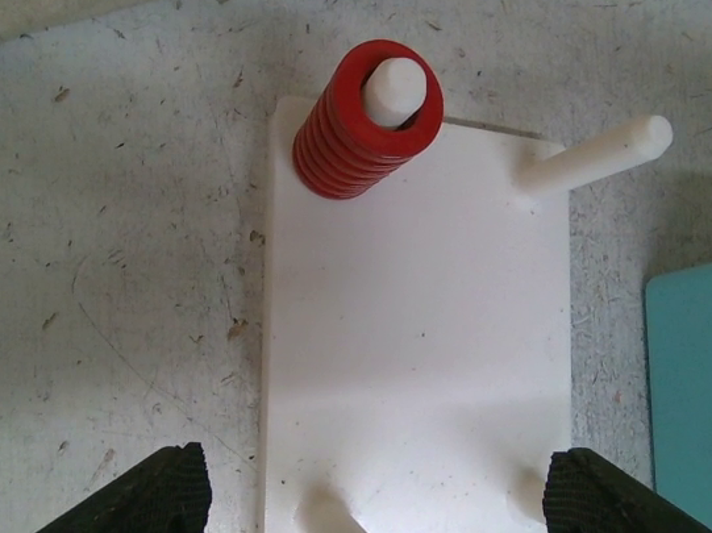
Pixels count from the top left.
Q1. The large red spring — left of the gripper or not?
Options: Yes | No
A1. Yes

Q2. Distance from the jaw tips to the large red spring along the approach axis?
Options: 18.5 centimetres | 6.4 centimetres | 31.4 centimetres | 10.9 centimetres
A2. 6.4 centimetres

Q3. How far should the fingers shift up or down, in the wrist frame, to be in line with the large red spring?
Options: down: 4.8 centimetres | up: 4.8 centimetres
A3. up: 4.8 centimetres

